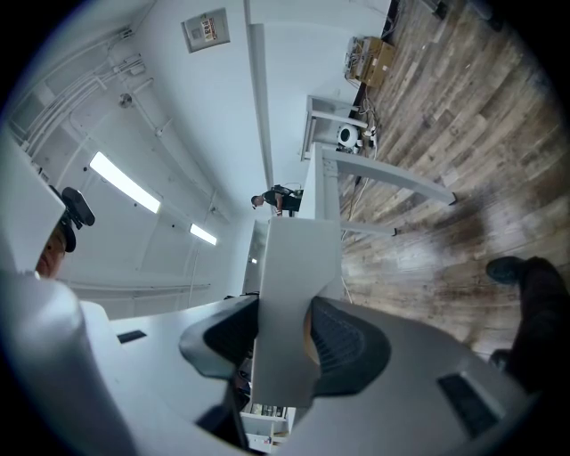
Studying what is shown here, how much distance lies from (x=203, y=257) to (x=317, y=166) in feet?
14.827

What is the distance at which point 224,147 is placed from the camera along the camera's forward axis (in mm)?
2203

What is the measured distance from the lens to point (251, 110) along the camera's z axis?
1563mm

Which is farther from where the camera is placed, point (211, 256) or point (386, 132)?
point (211, 256)

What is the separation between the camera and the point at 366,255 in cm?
123.5

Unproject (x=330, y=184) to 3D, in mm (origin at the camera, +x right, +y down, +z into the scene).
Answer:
(123, -129, 353)

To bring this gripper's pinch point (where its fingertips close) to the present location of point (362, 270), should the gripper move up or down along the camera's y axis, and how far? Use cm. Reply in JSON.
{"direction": "down", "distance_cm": 35.3}

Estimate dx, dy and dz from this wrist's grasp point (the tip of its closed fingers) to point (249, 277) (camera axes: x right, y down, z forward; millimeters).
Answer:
(-1542, 1895, 5338)

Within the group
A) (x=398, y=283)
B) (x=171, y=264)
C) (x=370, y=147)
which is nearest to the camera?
(x=398, y=283)

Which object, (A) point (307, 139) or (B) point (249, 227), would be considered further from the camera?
(B) point (249, 227)

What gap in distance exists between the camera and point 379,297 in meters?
0.924

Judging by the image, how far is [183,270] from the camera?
117.39 inches

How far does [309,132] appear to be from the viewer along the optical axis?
146.1 cm

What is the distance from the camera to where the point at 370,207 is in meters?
1.248

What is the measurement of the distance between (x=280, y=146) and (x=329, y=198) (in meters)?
2.410

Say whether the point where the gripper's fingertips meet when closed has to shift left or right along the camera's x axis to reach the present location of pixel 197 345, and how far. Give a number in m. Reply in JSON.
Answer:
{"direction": "left", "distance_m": 0.025}

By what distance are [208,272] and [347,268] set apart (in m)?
4.405

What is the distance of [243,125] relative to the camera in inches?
70.28

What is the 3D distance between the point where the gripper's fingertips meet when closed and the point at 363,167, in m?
0.469

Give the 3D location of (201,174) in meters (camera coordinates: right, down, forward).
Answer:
(-2.080, -1.412, 2.852)

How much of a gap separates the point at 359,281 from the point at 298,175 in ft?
8.123

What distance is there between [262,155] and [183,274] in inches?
137.14

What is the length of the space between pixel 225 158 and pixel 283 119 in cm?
142.8

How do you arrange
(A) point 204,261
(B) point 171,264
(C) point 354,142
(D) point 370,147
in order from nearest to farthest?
(D) point 370,147 < (C) point 354,142 < (B) point 171,264 < (A) point 204,261

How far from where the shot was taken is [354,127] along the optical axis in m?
1.410

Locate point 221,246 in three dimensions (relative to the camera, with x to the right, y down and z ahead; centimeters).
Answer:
(-236.8, 53.8, 461.5)

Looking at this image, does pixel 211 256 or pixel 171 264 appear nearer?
pixel 171 264
